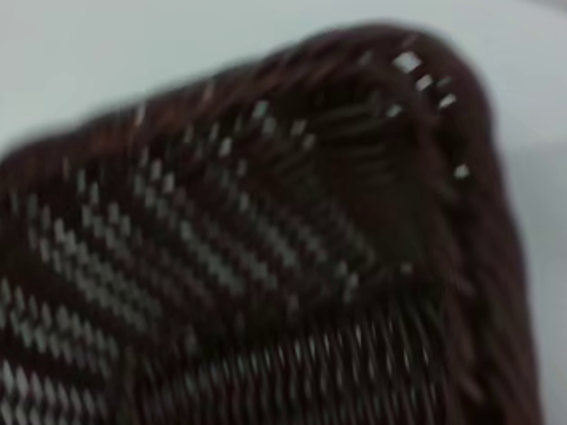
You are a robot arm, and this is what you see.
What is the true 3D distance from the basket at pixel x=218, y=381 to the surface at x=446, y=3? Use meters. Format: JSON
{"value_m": 0.204}
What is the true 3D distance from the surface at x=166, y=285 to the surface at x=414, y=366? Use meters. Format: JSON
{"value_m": 0.110}
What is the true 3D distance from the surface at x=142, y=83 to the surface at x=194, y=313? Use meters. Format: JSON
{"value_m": 0.125}
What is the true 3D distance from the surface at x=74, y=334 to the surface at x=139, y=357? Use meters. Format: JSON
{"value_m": 0.034}
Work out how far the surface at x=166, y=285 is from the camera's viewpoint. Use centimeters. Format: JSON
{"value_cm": 41.3}
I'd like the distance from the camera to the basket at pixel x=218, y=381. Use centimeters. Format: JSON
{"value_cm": 41.7}
